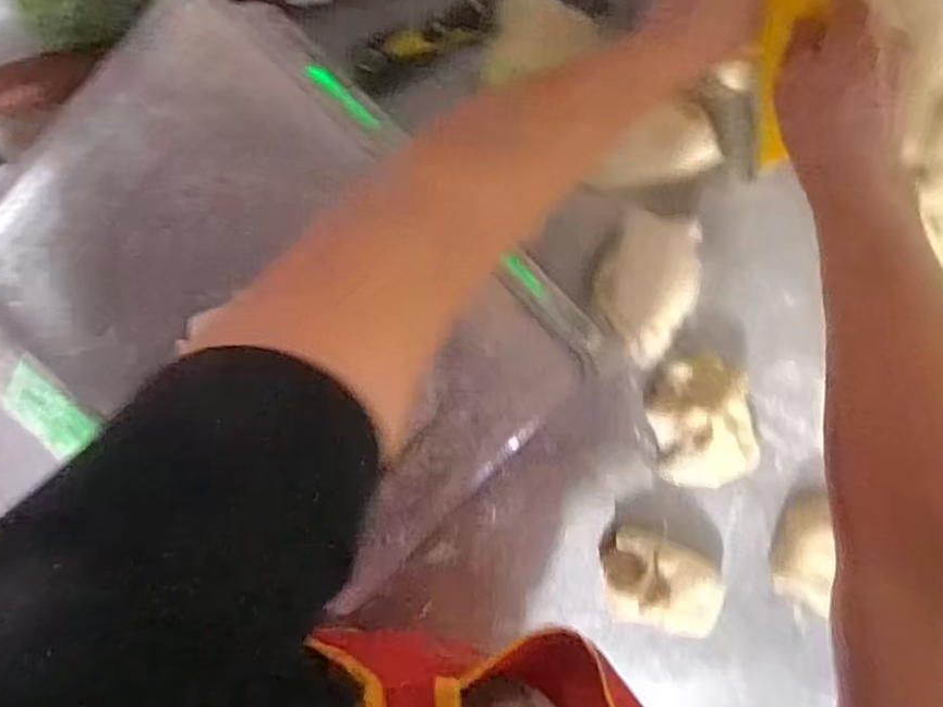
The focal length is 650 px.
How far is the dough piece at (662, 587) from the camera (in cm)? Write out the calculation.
Opposite edges: (599, 559), (725, 595)
Real span: about 10.4 cm
Span in pixels = sqrt((725 - 599)^2 + (595 - 559)^2) = 131 px
Distance from the camera = focal length * real span / span in pixels = 650 * 10.4 / 131 = 51.6 cm
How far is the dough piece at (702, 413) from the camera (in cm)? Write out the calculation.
Opposite edges: (702, 353), (702, 488)
Real span: about 10.5 cm
Span in pixels = 488 - 353 = 135 px
Distance from the camera = focal length * real span / span in pixels = 650 * 10.5 / 135 = 50.6 cm
